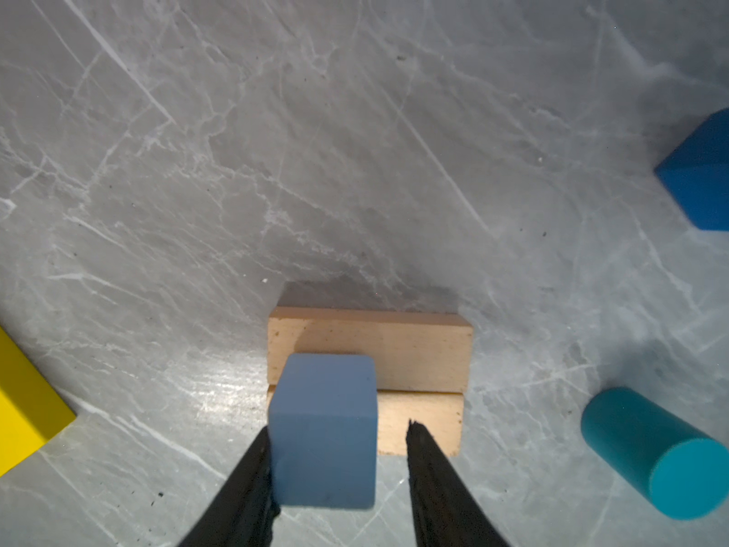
camera range to point column 55, row 78: 10.2 cm.
point column 641, row 438 distance to camera: 12.0 cm.
farther from viewpoint point column 54, row 322 vs the light blue cube @ column 323, row 426: Point column 54, row 322.
